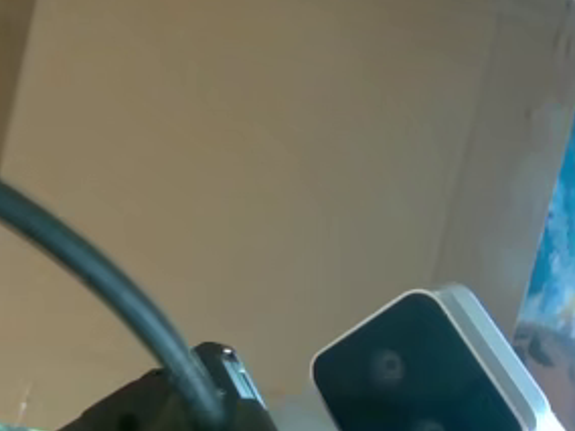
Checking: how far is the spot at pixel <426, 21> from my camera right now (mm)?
897 millimeters or so.
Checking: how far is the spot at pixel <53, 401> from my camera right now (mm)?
929 millimeters or so.
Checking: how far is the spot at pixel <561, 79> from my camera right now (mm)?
930 millimeters or so.
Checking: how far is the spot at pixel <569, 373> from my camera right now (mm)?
2473 millimeters or so.
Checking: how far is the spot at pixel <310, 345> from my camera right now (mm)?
959 millimeters or so.
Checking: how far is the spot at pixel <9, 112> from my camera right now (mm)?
860 millimeters or so.
